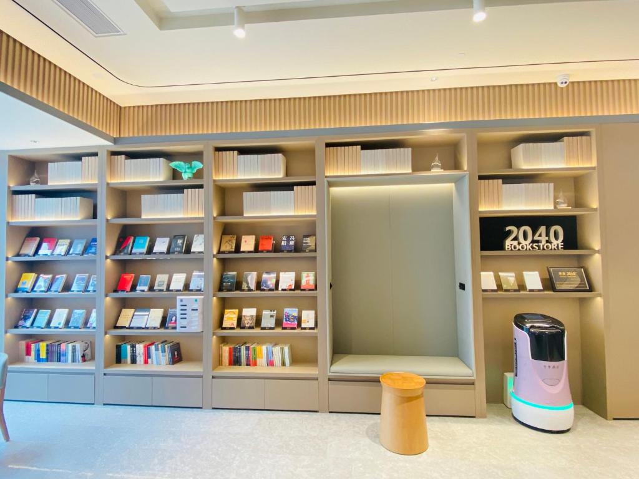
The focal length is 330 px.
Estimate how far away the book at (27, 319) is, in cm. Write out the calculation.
Edge pixels: (31, 308), (22, 328)
True size ≈ 24.9 cm
Size in the image = √((31 - 22)² + (328 - 308)²) = 22 px
Distance = focal length · true size / size in the image = 330 · 24.9 / 22 = 373.5 cm
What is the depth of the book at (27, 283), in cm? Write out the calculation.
Edge pixels: (30, 272), (22, 292)
True size ≈ 25.2 cm
Size in the image = √((30 - 22)² + (292 - 272)²) = 22 px
Distance = focal length · true size / size in the image = 330 · 25.2 / 22 = 378.0 cm
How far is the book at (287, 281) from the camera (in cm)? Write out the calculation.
Edge pixels: (286, 271), (286, 291)
True size ≈ 21.2 cm
Size in the image = 291 - 271 = 20 px
Distance = focal length · true size / size in the image = 330 · 21.2 / 20 = 349.8 cm
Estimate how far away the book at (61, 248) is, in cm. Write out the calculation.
Edge pixels: (65, 239), (58, 255)
True size ≈ 21.2 cm
Size in the image = √((65 - 58)² + (255 - 239)²) = 17 px
Distance = focal length · true size / size in the image = 330 · 21.2 / 17 = 411.5 cm
